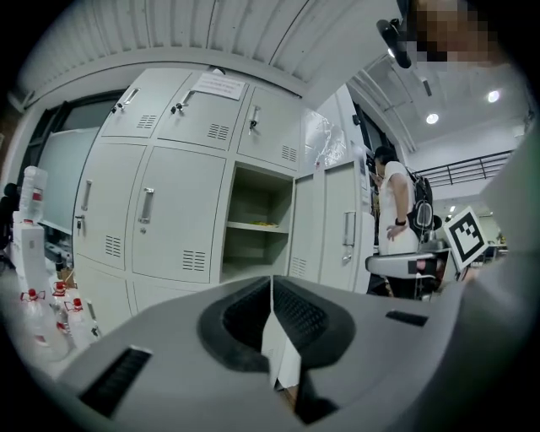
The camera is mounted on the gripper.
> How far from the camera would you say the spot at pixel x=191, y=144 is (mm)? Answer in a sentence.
It's roughly 360 mm from the lens.
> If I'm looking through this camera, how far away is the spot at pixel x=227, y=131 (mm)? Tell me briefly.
Maybe 412 mm.
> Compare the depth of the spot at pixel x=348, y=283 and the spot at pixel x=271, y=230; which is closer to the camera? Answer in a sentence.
The spot at pixel x=348, y=283 is closer to the camera.
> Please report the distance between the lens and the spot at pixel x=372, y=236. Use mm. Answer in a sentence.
That's 634 mm.
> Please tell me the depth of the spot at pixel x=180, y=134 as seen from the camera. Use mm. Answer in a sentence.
That's 344 mm.
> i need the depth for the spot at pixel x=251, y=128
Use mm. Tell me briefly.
Roughly 452 mm from the viewpoint.
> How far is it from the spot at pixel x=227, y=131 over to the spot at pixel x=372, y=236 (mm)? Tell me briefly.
About 903 mm, straight-line.
